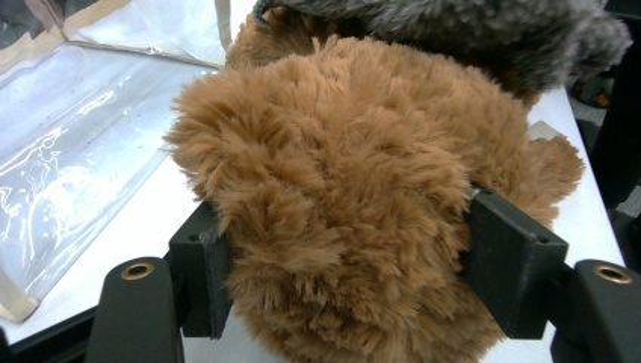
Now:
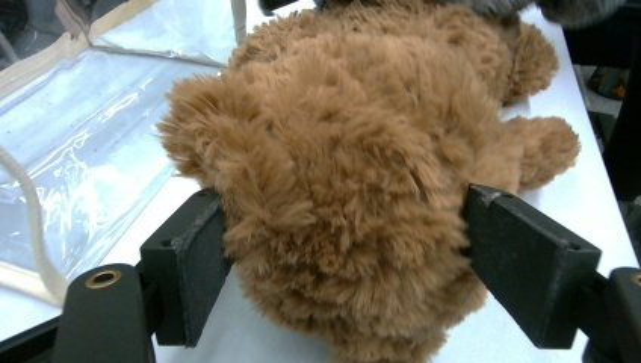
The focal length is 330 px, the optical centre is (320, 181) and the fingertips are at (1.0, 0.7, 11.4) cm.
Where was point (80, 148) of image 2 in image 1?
[50, 149]
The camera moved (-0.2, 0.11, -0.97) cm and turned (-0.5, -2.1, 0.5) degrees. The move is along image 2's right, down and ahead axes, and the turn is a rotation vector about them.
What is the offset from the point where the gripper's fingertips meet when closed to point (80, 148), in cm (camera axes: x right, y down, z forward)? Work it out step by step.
Match in image 1: (50, 149)
Lens distortion: small, but the shift is too small to rely on once the turn is undone
Estimated depth ≈ 25.8 cm
Right of the camera ≈ -19.0 cm
Down from the camera ≈ -2.6 cm
From the fingertips = (right, down, depth) - fingertips = (-19.0, -2.6, 25.8) - (1.0, 0.7, 11.4) = (-20.0, -3.3, 14.4) cm
If I closed now, would that point be between the fingertips? no
